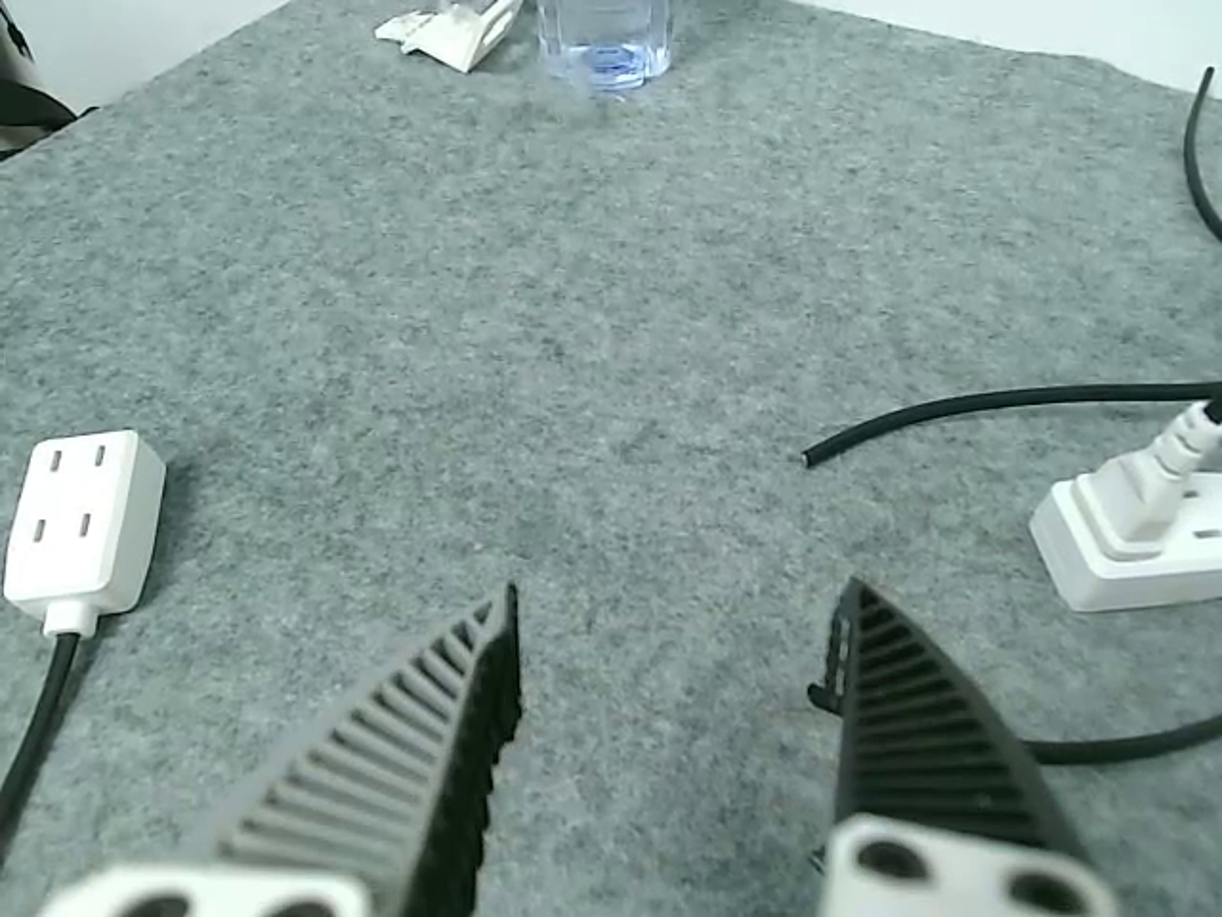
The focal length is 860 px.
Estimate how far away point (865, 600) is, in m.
0.121
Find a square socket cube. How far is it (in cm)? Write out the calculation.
Pixel: (77, 514)
Opposite edges: (63, 632), (103, 432)
Apparent size = √((103 − 63)² + (632 − 432)²) = 204 px
Actual size ≈ 5.6 cm
Distance = focal length × actual size ÷ apparent size = 860 × 5.6 ÷ 204 = 23.6 cm
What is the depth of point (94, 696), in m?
0.214
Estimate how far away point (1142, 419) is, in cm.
26.1
